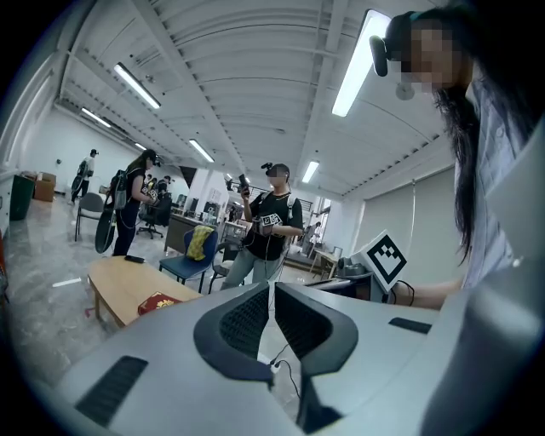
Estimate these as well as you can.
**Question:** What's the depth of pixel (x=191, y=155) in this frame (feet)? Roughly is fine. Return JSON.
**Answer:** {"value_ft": 14}

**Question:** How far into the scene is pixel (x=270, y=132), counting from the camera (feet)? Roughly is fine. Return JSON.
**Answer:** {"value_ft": 8}

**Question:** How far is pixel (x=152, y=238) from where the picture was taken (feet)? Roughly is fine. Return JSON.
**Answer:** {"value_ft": 8}

